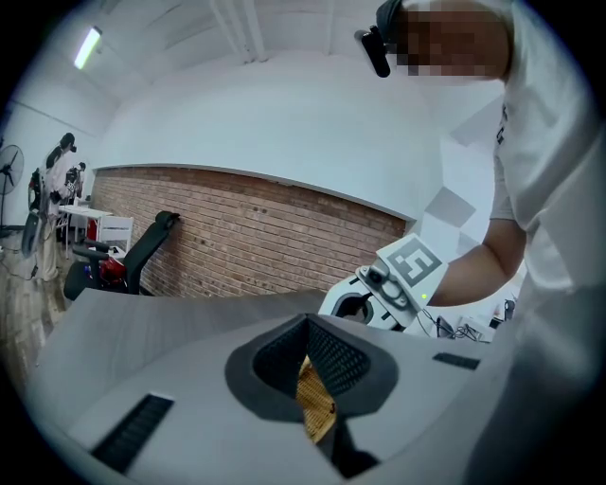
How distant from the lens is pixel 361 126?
81.5 centimetres

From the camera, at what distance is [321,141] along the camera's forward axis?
0.830 metres

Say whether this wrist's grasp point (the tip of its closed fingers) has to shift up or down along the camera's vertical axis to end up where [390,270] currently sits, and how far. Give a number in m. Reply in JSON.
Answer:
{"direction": "up", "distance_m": 0.020}

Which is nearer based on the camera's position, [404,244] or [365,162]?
[404,244]

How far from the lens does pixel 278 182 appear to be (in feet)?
3.115

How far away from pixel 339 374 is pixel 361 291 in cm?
13.3

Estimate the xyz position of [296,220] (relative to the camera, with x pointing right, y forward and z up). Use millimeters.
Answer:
(-52, 983, 164)

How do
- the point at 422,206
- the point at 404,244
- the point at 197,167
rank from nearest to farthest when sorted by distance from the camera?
the point at 404,244 → the point at 422,206 → the point at 197,167

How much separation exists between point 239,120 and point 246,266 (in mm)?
1132

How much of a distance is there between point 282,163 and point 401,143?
0.887 metres

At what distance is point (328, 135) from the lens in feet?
2.711

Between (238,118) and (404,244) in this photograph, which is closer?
(404,244)

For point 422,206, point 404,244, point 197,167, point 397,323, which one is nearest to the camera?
point 397,323

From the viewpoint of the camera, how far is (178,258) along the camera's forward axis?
3.332 feet

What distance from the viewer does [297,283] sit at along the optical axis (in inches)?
39.28

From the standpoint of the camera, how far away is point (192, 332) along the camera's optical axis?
11.98 inches

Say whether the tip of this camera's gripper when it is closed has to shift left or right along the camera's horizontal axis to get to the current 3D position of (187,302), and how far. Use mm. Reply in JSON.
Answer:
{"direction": "left", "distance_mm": 439}

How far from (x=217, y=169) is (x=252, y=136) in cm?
34.7

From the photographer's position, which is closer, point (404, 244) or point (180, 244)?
point (404, 244)

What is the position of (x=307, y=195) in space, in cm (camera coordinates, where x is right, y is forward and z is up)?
(2.1, 97.5, 34.0)

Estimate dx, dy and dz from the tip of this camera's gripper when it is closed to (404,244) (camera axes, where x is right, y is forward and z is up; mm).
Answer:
(125, 56, 52)

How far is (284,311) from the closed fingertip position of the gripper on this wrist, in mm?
537

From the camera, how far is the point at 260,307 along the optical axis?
56.2 centimetres

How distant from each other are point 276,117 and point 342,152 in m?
0.548

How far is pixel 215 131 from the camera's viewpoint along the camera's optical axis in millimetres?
847

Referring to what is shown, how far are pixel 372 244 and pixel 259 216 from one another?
33.03 inches

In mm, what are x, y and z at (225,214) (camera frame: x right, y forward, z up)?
(-595, 991, 222)
